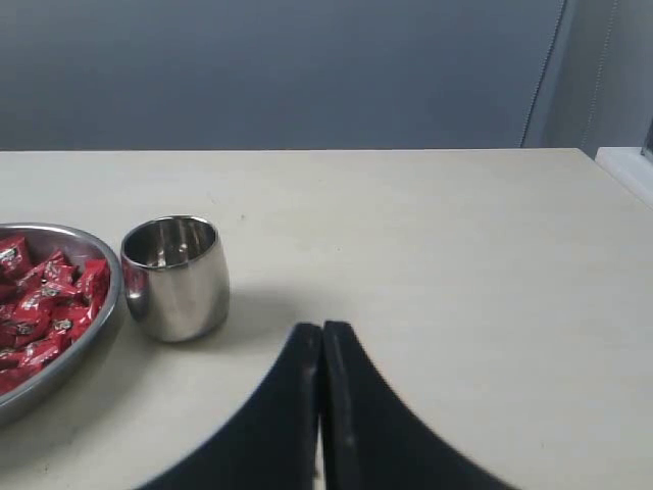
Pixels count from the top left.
Against the steel bowl at (78, 244), is the small steel cup positioned right or left in this shot?
Answer:
right
Would a 0.1 m forward shift leave the gripper's fingertips beyond the small steel cup?
Answer:
no
